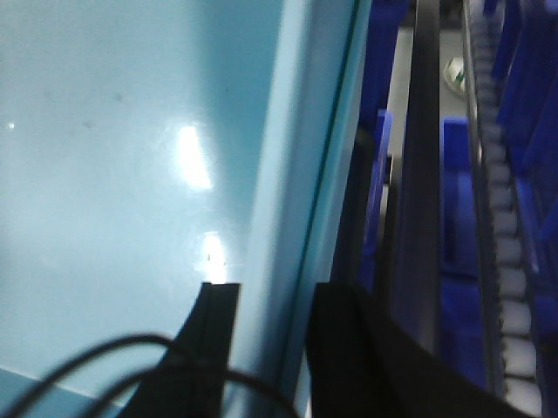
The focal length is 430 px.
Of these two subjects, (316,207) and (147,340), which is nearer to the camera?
(316,207)

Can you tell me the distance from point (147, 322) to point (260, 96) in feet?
0.376

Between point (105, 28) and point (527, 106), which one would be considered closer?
point (105, 28)

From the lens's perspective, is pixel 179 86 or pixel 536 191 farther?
pixel 536 191

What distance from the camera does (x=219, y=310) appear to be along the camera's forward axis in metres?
0.093

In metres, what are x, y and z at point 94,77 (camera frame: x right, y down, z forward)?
(-0.081, -0.052, 0.191)

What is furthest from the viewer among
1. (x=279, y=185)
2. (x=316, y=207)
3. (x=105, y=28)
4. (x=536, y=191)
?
(x=536, y=191)

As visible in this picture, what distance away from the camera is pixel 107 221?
197 mm

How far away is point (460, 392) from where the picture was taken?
68mm

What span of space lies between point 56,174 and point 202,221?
0.074 m

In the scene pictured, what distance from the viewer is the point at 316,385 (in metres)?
0.087

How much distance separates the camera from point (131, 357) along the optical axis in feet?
0.706

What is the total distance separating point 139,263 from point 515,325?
342 millimetres

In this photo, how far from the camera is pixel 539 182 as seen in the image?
1.544 ft

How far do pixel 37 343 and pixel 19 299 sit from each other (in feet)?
0.076

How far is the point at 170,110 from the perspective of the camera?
0.188 m

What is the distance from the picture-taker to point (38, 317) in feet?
0.686

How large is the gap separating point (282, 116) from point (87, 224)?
0.150 m

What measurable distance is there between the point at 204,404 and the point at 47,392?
0.652 feet

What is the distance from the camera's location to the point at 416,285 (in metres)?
0.365

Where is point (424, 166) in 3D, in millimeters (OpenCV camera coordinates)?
(145, -29, 436)

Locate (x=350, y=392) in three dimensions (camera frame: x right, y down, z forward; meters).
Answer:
(0.012, 0.034, 0.076)

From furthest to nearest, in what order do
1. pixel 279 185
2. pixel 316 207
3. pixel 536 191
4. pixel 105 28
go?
pixel 536 191
pixel 105 28
pixel 316 207
pixel 279 185
